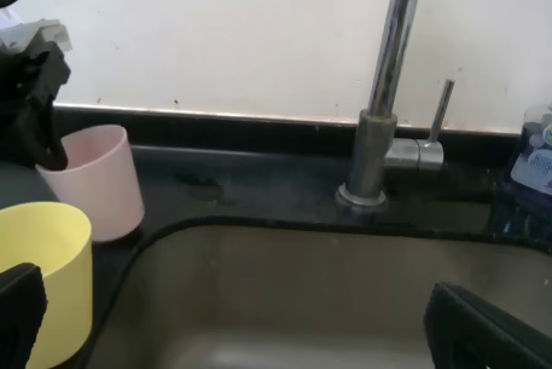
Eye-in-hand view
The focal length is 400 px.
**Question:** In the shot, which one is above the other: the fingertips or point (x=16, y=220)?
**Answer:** Point (x=16, y=220)

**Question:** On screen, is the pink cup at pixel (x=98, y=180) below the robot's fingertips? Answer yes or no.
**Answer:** No

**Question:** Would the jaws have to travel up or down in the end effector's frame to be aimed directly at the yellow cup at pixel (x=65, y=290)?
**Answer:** Down

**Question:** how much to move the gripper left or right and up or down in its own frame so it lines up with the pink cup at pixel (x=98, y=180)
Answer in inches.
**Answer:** Left: 4.4 in, down: 3.5 in

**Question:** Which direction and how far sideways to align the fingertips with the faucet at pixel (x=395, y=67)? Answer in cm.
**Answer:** Right: 14.4 cm

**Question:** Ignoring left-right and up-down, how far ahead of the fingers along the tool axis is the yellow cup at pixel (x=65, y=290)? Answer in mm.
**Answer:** 91 mm

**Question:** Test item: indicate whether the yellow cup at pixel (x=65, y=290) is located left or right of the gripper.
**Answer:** Left

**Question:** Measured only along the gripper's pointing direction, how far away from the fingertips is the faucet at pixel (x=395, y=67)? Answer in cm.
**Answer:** 29.6 cm

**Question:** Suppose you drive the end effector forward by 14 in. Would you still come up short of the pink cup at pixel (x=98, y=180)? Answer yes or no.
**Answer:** No

